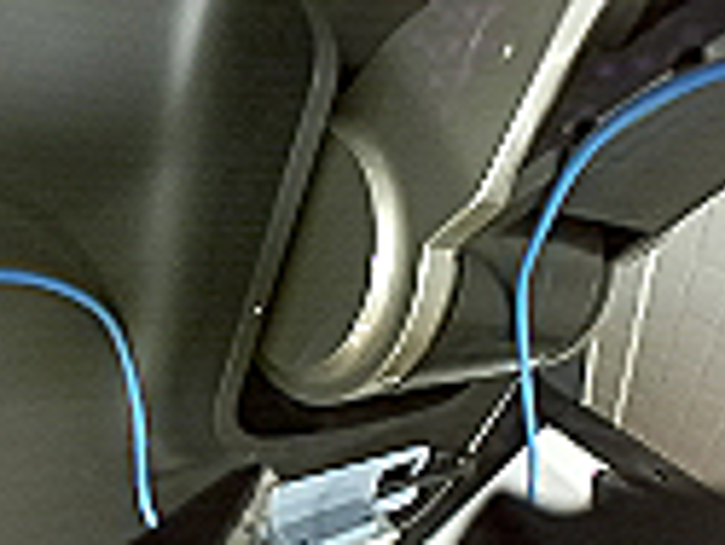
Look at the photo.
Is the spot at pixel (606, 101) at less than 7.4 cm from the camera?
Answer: no
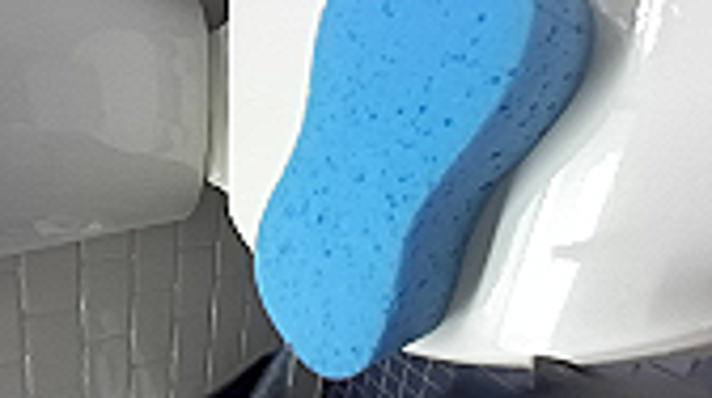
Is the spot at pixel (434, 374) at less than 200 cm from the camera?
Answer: yes
